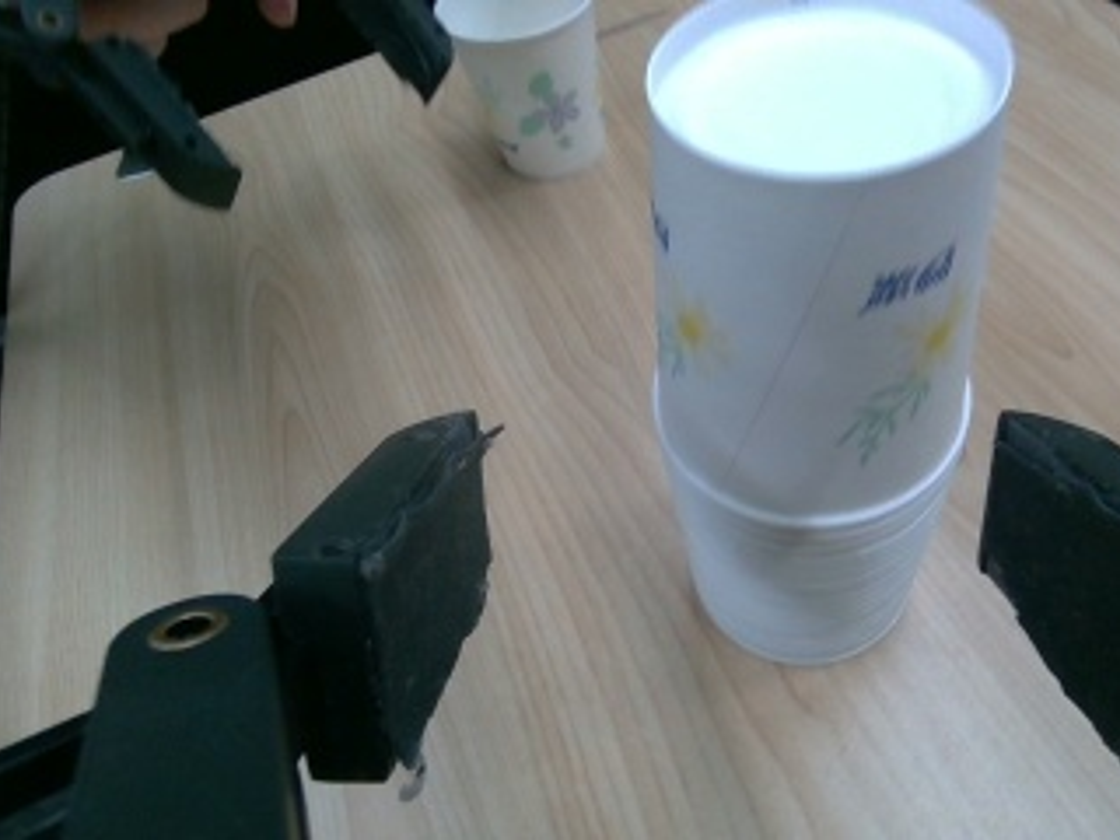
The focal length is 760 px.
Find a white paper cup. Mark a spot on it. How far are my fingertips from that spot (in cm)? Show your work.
Where the fingertips would meet: at (734, 463), depth: about 11.2 cm
White paper cup: at (803, 582), depth: about 18.3 cm
Forward = object depth - fingertip depth = 18.3 - 11.2 = 7.1 cm
Right of the fingertips: about 2.2 cm
Down from the fingertips: about 3.3 cm
Straight-line distance = sqrt(forward^2 + right^2 + down^2) = sqrt(7.1^2 + 2.2^2 + 3.3^2) = 8.1 cm
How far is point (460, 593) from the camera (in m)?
0.085
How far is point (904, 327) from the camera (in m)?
0.120
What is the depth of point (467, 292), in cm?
35.0
